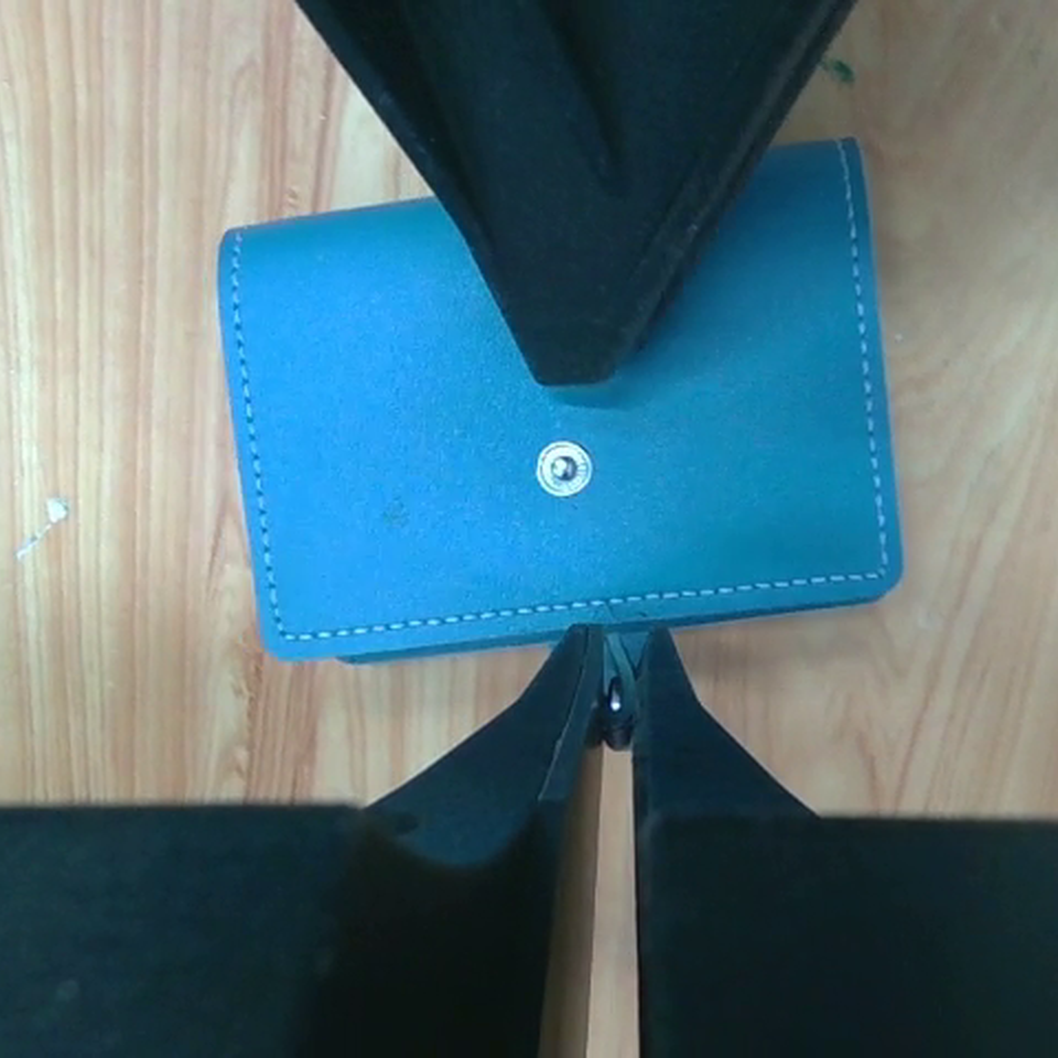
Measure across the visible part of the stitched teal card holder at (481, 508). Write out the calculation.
Physical size ~ 10.2 cm
Edges: (236, 448), (883, 367)
Size in pixels = sqrt((883 - 236)**2 + (448 - 367)**2) = 652 px
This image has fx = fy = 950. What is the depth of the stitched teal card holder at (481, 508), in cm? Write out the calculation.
Depth = focal length * physical size / size in pixels = 950 * 10.2 / 652 = 14.9 cm
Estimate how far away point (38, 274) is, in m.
0.17
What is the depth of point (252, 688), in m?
0.19
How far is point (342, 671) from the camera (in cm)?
18.5
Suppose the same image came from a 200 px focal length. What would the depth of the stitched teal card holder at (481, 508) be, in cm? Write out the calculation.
Depth = focal length * physical size / size in pixels = 200 * 10.2 / 652 = 3.1 cm
